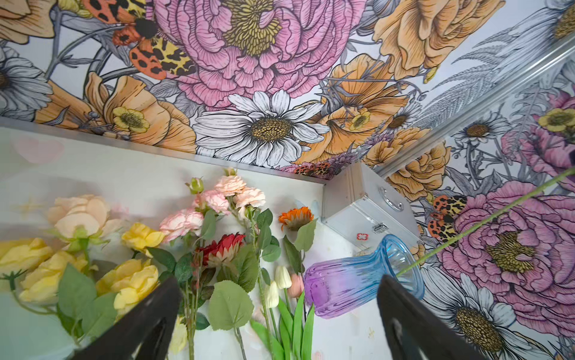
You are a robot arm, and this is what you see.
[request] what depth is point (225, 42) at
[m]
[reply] Roughly 0.312 meters.
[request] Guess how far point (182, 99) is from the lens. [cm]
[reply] Point (182, 99) sits about 37.3 centimeters away.
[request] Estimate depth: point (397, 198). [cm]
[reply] Its depth is about 65.9 centimeters.
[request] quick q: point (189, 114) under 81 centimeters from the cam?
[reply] Yes
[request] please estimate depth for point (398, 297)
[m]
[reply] It's about 0.080 meters away.
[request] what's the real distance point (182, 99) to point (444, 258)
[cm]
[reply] Roughly 88.0 centimeters in a straight line.
